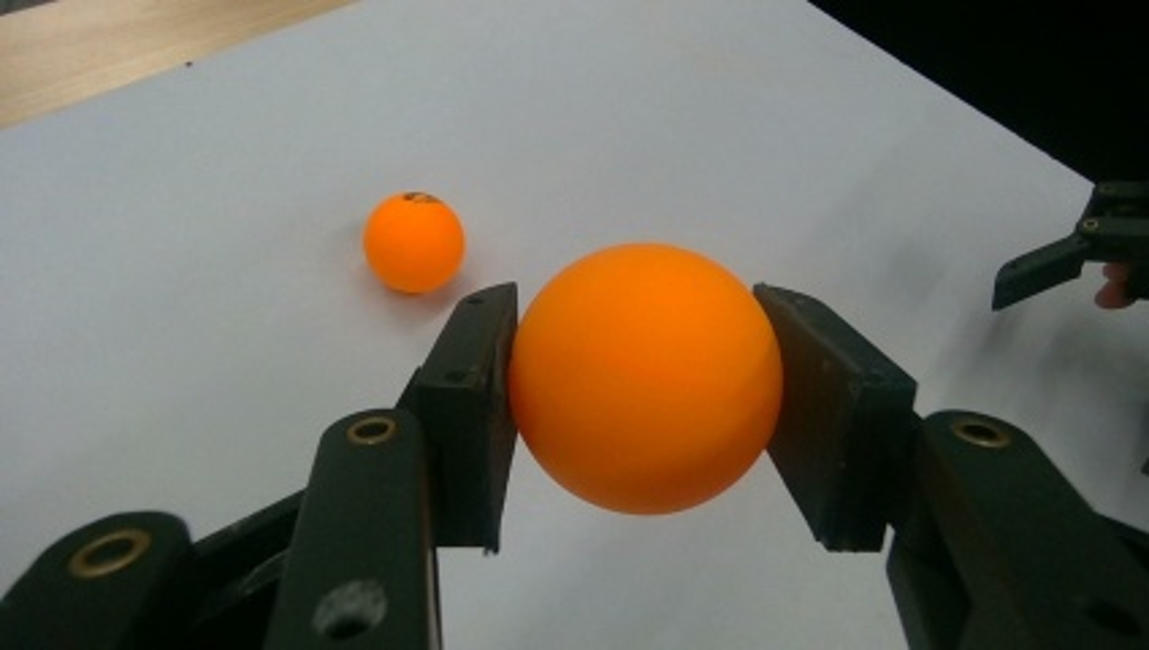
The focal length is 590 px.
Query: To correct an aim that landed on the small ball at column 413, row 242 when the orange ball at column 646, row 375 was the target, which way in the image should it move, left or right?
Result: Right.
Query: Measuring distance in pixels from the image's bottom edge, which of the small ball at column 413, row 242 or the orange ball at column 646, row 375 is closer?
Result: The orange ball.
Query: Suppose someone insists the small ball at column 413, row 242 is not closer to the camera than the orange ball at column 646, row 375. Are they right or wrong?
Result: Right.
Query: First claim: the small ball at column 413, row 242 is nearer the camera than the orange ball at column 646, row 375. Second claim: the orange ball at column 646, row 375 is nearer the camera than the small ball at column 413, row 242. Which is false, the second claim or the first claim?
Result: The first claim.
